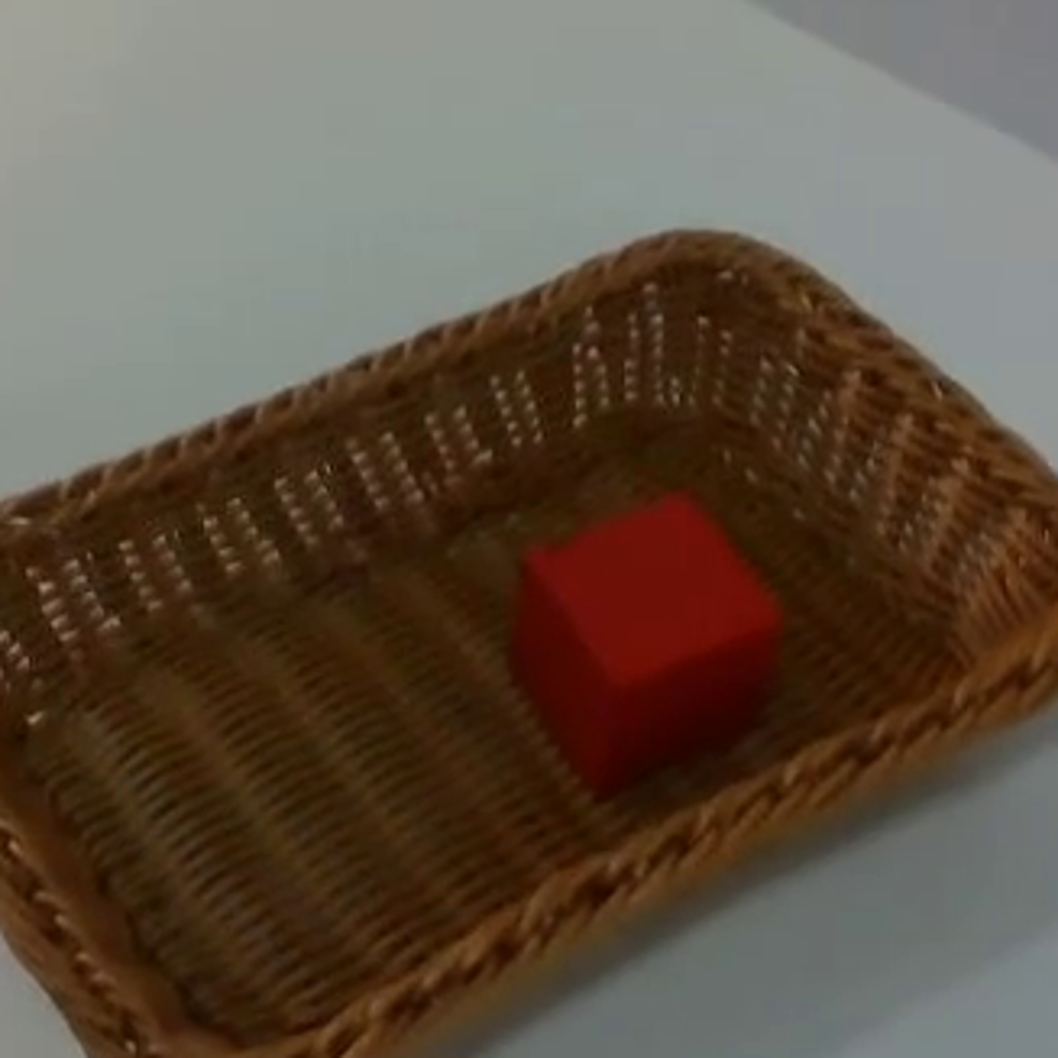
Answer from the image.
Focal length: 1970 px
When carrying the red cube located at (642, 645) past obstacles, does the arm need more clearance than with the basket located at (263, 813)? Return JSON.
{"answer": "no"}
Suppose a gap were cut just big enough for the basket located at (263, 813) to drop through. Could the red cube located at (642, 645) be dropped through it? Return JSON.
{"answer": "yes"}
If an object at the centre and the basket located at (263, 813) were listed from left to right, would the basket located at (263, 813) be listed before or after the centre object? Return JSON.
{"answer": "before"}
